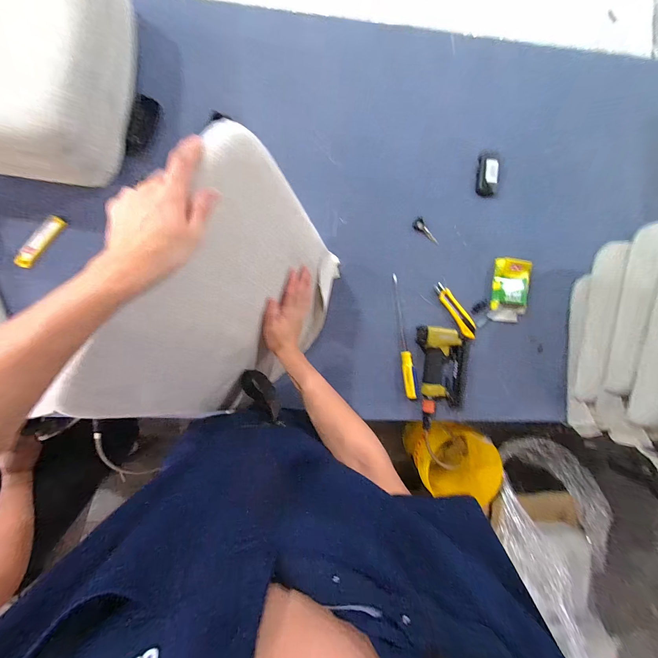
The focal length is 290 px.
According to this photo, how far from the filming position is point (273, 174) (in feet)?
1.443

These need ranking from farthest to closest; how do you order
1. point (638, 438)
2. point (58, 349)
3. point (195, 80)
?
point (195, 80)
point (638, 438)
point (58, 349)

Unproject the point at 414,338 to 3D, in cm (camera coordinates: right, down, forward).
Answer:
(21.7, 2.4, 73.2)

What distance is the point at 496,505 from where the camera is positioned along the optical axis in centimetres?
138.7

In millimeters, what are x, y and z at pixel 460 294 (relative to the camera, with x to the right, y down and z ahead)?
(345, -90, 756)

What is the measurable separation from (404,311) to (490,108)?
60.3 cm

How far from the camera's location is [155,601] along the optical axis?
0.606 ft

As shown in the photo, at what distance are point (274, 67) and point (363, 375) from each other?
0.818 m

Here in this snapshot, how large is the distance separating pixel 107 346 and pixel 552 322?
0.937 m

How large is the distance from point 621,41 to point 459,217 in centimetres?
86.8

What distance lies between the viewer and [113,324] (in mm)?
347

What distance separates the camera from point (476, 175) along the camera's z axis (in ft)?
2.431

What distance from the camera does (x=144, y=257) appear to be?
295 mm

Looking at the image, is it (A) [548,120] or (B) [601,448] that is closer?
(A) [548,120]

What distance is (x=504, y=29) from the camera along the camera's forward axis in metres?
0.899

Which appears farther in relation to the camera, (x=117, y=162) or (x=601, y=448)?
(x=601, y=448)

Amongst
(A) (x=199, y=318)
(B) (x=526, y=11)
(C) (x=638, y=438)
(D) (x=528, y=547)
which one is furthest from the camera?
(D) (x=528, y=547)

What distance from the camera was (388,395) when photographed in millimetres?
742

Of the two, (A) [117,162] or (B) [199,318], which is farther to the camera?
(A) [117,162]

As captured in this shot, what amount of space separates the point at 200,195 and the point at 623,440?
923mm

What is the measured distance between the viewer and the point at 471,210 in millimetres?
734

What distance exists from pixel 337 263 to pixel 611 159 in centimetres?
76.9

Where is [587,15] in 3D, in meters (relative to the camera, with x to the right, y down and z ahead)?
(0.823, -0.998, 0.916)
